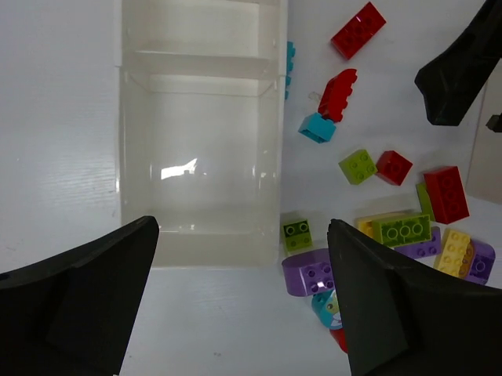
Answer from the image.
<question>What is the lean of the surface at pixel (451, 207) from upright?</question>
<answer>86 deg</answer>
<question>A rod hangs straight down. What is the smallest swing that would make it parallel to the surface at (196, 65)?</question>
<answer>1 deg</answer>
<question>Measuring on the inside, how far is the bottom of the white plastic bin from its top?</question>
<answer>89 millimeters</answer>
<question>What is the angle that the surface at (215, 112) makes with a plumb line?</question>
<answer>89 deg</answer>
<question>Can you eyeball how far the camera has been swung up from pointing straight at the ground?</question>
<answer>9 deg</answer>
